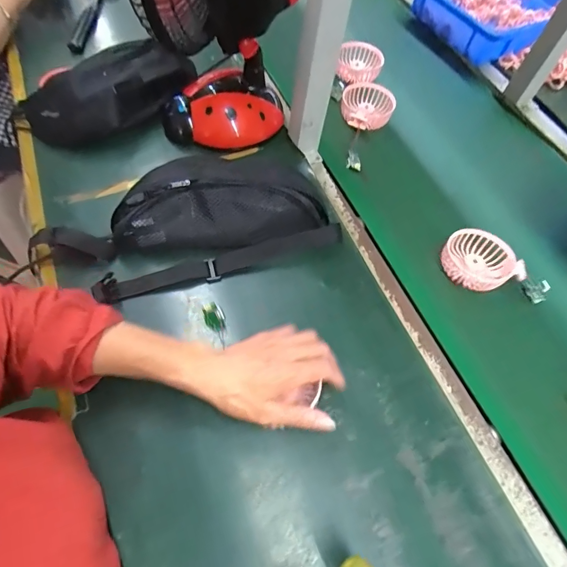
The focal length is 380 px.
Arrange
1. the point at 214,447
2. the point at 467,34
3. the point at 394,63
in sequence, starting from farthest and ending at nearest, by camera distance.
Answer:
the point at 394,63, the point at 467,34, the point at 214,447

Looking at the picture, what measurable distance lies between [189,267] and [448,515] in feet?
1.30

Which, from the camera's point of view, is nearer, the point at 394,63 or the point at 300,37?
the point at 300,37

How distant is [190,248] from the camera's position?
499 millimetres

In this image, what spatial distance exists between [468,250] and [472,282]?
46 mm

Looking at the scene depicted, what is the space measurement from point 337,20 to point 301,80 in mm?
85

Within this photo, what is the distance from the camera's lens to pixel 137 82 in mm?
593

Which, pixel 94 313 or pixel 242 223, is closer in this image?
pixel 94 313

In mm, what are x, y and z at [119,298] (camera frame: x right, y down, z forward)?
(-206, 19, 463)

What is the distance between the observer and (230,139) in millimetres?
624

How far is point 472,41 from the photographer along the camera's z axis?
0.77 metres

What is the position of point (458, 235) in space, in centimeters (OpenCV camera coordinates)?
(23.9, -6.4, 54.2)

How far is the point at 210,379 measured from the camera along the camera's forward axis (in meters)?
0.35

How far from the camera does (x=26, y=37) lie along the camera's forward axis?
2.742 ft

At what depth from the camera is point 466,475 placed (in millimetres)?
395

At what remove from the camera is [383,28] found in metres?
0.94

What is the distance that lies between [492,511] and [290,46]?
60.7 cm

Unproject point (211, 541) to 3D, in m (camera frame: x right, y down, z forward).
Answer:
(-0.070, 0.249, 0.349)

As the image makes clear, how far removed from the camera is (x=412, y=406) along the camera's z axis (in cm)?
42.9

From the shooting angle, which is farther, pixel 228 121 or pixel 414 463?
pixel 228 121

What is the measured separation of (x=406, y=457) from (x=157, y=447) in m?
0.26

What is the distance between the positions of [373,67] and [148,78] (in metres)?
0.40

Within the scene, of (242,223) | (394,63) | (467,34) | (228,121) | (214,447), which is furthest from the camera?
(394,63)
